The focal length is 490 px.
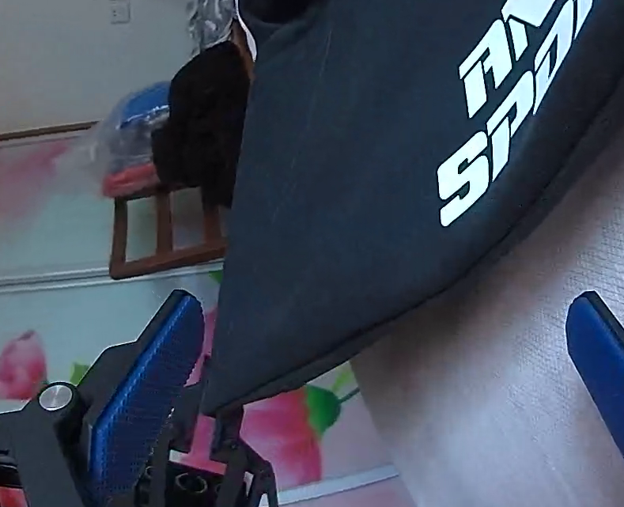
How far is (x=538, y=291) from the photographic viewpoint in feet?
0.49

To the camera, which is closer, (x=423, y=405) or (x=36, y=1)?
(x=423, y=405)

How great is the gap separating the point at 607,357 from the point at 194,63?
4.098 ft

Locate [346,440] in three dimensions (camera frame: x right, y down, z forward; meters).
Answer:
(0.075, 0.484, 1.197)

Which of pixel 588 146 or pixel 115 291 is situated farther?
pixel 115 291

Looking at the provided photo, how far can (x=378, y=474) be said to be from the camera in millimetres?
1121

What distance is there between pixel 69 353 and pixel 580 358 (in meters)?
1.49

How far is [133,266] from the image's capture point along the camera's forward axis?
1.21 meters

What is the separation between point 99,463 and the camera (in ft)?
0.23

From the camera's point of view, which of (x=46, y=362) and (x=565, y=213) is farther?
(x=46, y=362)

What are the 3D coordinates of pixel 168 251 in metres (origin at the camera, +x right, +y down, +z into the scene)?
(-0.375, 0.003, 1.246)

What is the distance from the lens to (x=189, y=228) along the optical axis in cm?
133.9

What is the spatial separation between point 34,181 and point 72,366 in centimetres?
91.7

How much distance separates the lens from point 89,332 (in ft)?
4.53

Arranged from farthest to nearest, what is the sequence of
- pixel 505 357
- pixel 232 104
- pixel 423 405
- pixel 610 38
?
pixel 232 104 > pixel 423 405 > pixel 505 357 > pixel 610 38

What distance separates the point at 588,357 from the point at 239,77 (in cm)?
114.2

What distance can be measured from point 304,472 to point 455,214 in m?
1.13

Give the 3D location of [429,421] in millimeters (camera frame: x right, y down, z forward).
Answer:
(62, 96, 258)

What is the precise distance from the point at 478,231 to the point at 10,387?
4.956 feet

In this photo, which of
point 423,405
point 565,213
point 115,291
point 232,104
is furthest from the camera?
point 115,291

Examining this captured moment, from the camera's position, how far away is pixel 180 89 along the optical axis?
1.14m

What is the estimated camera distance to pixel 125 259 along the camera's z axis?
4.132ft

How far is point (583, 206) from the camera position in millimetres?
122
